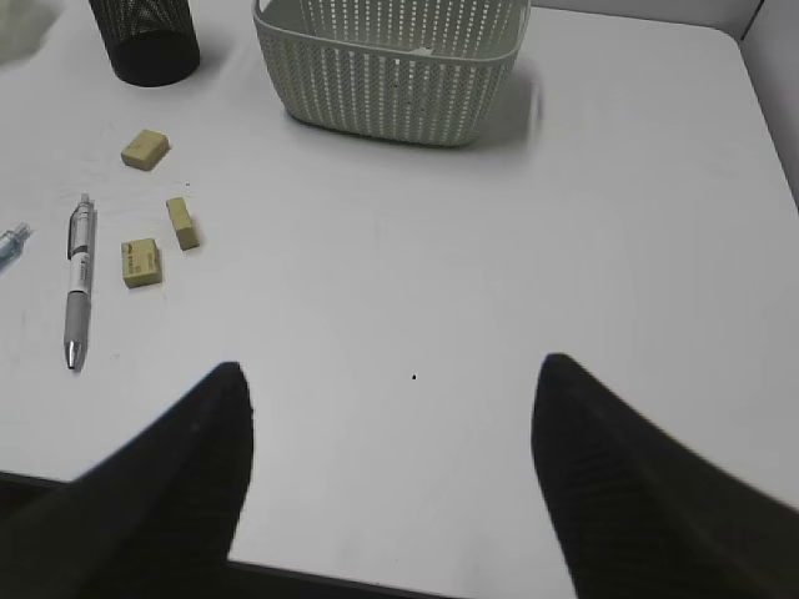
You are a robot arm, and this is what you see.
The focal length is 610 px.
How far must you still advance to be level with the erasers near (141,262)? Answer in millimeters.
278 mm
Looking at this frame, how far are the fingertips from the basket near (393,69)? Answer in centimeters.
36.5 cm
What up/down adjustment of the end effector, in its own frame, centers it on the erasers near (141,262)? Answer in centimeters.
down: 8.7 cm
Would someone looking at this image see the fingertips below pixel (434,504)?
no
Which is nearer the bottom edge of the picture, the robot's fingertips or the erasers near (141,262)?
the robot's fingertips
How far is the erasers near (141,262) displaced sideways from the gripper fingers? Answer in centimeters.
left: 16.3 cm
